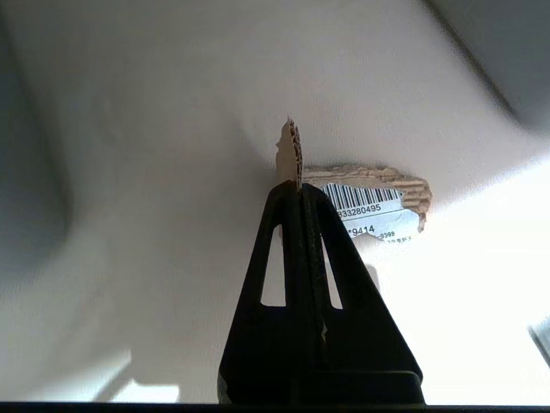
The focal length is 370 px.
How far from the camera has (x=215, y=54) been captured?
23.4 cm

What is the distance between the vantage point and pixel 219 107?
223 mm

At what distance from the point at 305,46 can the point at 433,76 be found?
0.086 m

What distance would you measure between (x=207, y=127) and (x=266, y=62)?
0.194 ft

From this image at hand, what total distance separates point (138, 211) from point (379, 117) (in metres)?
0.155

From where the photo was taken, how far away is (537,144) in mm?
244

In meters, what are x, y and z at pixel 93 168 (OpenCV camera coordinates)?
(-0.101, -0.021, 0.202)

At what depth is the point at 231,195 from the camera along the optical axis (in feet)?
0.684

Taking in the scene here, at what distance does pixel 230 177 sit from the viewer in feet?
0.693

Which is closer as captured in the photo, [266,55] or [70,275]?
[70,275]

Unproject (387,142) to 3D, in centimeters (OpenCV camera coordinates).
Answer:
(6.8, -3.9, 23.1)

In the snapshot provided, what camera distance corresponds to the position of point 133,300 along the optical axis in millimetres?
186

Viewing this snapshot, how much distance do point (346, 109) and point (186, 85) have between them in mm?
100

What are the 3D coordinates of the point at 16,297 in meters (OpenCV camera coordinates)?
(-0.128, 0.045, 0.179)

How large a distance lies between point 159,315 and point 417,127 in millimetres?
188

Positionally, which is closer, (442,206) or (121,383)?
(121,383)

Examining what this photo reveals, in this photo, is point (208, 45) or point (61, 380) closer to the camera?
point (61, 380)

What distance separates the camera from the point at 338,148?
22.5cm

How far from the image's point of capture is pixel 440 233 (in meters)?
0.218

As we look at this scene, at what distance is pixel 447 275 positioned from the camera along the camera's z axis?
0.682ft

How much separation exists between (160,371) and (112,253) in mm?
65
